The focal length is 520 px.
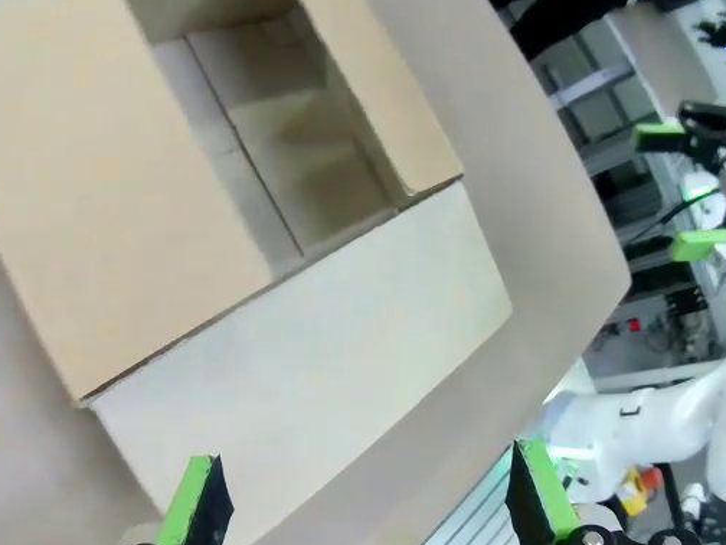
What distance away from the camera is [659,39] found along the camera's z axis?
63.79 inches

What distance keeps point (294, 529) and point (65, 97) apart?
36.3 cm

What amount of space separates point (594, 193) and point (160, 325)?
735 mm

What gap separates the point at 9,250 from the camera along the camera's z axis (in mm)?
235

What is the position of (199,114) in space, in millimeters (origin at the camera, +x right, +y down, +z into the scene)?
(-141, -141, 428)

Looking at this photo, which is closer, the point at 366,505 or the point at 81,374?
the point at 81,374

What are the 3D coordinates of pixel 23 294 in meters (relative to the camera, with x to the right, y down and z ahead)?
(-0.180, 0.008, 0.236)

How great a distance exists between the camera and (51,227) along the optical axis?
0.245 m

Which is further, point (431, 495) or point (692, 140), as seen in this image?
point (431, 495)

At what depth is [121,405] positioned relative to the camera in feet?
0.846

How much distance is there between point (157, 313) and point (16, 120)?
0.466ft

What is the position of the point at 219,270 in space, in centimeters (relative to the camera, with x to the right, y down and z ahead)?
(-7.8, -0.2, 27.5)

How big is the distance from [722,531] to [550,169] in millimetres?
972

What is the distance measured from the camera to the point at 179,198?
0.272 m

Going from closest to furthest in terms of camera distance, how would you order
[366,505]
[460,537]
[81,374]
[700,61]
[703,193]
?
1. [81,374]
2. [366,505]
3. [460,537]
4. [703,193]
5. [700,61]

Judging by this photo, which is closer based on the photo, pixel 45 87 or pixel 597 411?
pixel 45 87

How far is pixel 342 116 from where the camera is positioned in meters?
0.517

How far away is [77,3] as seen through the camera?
0.865 ft

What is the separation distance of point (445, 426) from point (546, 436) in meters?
0.347

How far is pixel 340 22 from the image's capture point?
0.364m

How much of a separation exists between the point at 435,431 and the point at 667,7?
2339 mm

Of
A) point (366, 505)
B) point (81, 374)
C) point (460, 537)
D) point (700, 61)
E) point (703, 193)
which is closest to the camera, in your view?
point (81, 374)

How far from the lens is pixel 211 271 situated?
274 millimetres
